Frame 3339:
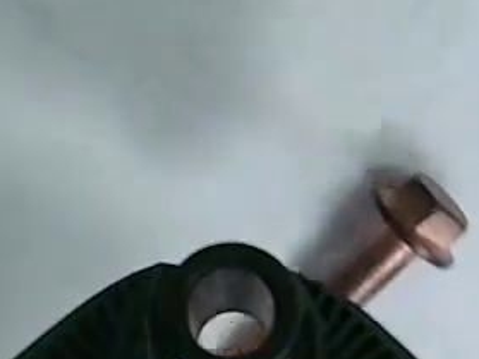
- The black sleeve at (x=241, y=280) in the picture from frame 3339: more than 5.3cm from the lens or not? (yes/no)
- Yes.
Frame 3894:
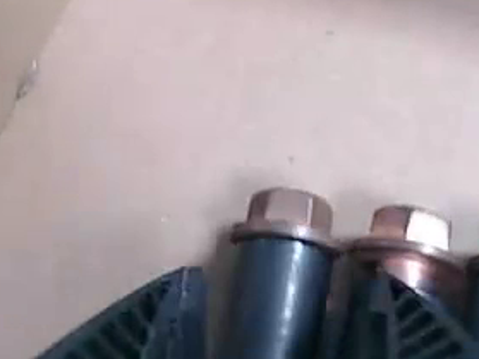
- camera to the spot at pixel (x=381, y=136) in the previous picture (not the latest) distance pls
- It's 15.1cm away.
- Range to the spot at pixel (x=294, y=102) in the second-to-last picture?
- Roughly 14.8cm.
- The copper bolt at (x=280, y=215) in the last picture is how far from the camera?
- Close to 14.7cm.
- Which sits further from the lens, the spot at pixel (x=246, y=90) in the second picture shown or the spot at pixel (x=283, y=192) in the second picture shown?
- The spot at pixel (x=246, y=90) in the second picture shown, it's more distant.
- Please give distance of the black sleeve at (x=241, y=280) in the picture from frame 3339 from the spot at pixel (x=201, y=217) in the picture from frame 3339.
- Somewhere around 3.7cm.
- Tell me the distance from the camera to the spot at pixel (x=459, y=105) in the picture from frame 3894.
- That's 17.7cm.
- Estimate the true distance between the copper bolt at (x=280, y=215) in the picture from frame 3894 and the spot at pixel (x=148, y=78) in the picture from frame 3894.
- Straight line: 5.8cm.
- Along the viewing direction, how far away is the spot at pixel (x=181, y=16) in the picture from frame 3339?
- Roughly 14.3cm from the viewpoint.
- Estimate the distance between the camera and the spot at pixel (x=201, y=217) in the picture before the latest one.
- It's roughly 15.7cm from the lens.
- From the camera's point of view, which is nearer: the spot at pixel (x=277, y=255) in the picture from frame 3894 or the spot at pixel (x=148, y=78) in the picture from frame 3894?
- It looks like the spot at pixel (x=277, y=255) in the picture from frame 3894 is nearer.
